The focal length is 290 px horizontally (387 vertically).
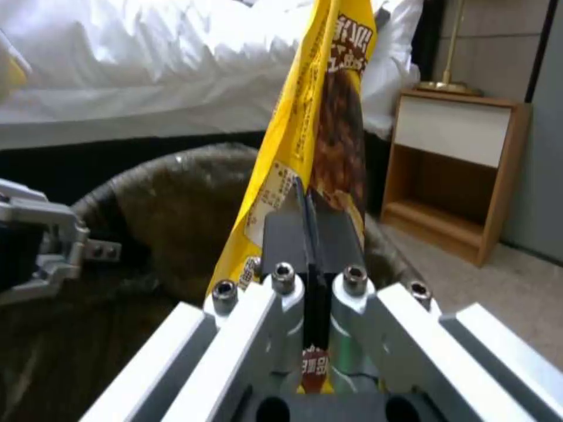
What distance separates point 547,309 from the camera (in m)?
0.819

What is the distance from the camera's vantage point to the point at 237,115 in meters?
0.691

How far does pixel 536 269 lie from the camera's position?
101.9 centimetres

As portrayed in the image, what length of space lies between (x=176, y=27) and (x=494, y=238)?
122.2 centimetres

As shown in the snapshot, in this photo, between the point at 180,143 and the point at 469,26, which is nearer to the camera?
the point at 180,143

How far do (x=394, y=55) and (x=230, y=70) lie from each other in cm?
75.4

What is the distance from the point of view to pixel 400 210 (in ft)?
3.959

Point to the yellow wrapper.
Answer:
(319, 117)

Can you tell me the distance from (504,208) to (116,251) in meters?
1.326

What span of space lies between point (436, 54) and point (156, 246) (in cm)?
137.9

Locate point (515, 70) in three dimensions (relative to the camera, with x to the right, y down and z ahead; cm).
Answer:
(87.7, -39.7, 105.9)

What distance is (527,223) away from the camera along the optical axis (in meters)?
1.106

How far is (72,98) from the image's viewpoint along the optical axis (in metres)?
0.465

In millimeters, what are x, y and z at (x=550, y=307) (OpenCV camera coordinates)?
(793, 212, 832)

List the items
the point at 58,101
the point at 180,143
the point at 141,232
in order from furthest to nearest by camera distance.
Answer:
the point at 180,143
the point at 58,101
the point at 141,232

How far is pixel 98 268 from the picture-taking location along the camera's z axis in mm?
191

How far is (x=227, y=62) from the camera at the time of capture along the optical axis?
611mm

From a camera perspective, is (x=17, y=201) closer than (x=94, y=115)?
Yes
